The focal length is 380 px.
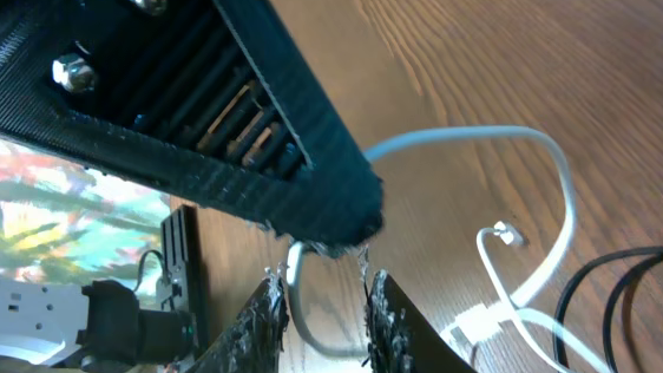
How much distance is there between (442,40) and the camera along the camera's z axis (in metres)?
0.441

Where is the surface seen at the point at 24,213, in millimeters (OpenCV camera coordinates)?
(-846, 73, 1015)

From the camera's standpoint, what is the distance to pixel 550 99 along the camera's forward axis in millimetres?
349

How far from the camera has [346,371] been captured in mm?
374

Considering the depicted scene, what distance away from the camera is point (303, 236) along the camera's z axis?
0.073m

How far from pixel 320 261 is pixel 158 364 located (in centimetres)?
23.4

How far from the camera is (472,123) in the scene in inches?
15.17

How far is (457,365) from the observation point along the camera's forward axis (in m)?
0.058

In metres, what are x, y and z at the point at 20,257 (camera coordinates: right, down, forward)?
(-0.961, 0.221, 1.144)

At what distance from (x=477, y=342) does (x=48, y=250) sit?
4.306 feet

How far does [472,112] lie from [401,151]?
0.082 m

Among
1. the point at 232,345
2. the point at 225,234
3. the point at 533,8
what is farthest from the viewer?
the point at 225,234

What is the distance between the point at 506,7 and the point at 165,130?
43.8 centimetres

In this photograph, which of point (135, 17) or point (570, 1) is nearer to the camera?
point (135, 17)

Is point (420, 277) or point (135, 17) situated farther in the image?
point (420, 277)

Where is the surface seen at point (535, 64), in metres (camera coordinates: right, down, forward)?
(0.195, -0.117, 0.369)

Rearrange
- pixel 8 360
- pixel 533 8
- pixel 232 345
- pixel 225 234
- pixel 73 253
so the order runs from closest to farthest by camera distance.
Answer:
pixel 232 345
pixel 8 360
pixel 533 8
pixel 225 234
pixel 73 253

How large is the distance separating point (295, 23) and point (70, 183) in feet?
2.548

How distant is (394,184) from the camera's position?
414 mm

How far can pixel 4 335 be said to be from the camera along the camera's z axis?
0.334 metres

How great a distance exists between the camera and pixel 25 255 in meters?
1.145

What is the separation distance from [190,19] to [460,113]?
1.189 ft
